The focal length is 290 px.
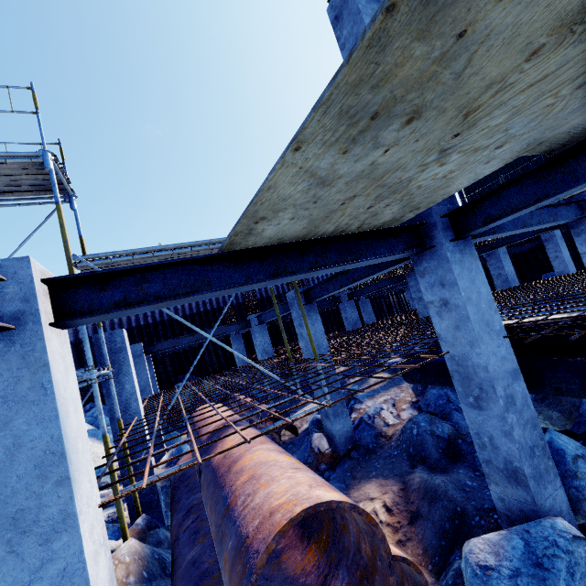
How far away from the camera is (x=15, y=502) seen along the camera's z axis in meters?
1.89

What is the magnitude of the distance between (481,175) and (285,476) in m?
3.51

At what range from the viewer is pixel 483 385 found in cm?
390

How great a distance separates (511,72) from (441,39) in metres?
0.61

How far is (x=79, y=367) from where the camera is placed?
1816cm

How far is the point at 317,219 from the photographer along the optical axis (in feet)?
9.05

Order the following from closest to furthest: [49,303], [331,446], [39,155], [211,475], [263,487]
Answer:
[49,303] → [263,487] → [211,475] → [39,155] → [331,446]

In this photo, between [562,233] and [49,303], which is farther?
[562,233]

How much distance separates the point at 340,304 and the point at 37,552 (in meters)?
14.3

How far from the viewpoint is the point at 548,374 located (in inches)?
197

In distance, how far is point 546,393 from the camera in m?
5.14

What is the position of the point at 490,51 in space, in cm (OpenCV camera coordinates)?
(86, -105, 128)

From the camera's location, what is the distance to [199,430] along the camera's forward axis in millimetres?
6094

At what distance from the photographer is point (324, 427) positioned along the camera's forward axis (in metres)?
8.57

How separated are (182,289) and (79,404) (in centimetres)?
130

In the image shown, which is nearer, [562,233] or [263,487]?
[263,487]

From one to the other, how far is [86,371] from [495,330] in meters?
6.24

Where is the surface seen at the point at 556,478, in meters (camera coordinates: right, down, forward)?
(3.45, 2.43, 3.84)

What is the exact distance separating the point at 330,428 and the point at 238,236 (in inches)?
286

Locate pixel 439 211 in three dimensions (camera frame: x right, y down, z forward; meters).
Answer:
(2.07, -1.15, 4.12)

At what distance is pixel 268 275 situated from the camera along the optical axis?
321cm

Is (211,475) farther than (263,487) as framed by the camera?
Yes

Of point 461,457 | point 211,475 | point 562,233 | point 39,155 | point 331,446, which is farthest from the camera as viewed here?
point 562,233
